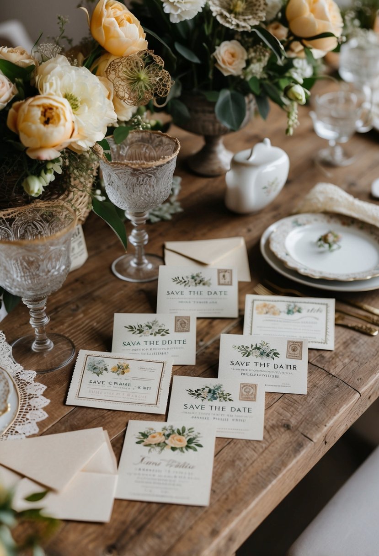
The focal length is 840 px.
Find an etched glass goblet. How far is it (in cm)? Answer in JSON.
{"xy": [139, 192], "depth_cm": 97.9}
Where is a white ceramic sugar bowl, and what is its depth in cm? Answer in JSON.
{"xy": [255, 177], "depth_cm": 111.8}
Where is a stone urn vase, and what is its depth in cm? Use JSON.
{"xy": [210, 133], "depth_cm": 119.1}
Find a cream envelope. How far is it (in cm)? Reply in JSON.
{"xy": [210, 254], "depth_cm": 107.3}
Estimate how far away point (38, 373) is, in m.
0.929
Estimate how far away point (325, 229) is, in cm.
111.3
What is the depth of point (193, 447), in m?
0.851
